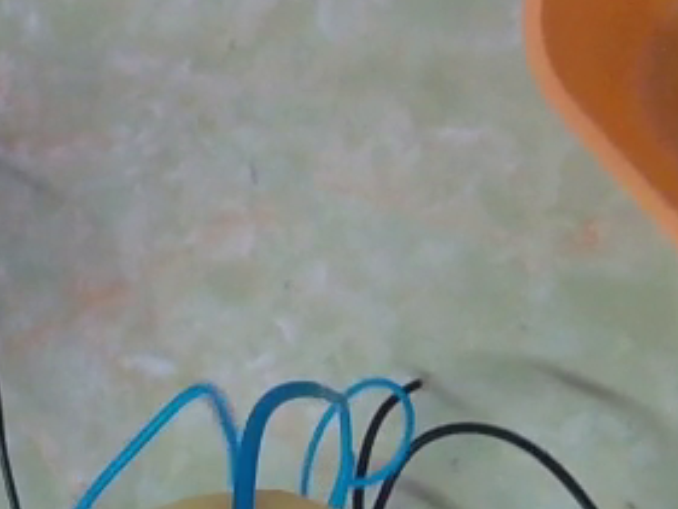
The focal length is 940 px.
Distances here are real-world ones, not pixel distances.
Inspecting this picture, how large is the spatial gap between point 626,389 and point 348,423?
88 millimetres

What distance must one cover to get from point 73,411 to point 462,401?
171mm

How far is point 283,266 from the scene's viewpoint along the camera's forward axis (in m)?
0.357

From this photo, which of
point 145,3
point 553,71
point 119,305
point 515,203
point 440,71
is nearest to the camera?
point 553,71

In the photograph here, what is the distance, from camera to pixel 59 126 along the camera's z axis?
438 mm

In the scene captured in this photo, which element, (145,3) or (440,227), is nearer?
(440,227)

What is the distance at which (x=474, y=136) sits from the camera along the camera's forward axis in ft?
1.086

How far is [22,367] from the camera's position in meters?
0.412

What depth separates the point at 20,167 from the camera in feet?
1.461

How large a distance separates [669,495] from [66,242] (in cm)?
26.5

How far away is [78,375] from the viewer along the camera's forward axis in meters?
0.395

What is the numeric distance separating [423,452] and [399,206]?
0.085m

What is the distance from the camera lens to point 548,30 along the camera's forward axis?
256 mm

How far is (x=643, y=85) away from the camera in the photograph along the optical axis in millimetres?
296

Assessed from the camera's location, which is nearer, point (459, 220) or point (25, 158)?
point (459, 220)

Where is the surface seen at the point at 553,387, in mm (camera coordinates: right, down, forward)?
(64, 40, 300)

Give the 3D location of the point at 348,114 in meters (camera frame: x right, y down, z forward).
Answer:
(0.003, -0.053, 0.358)

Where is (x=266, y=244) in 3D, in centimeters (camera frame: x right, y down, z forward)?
(-2.8, -0.4, 36.3)

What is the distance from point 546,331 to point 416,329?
0.044m

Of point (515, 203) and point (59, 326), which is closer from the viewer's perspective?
point (515, 203)

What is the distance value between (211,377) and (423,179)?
110mm

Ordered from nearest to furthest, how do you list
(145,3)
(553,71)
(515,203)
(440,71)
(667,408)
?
(553,71) < (667,408) < (515,203) < (440,71) < (145,3)

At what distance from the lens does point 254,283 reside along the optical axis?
1.188 ft
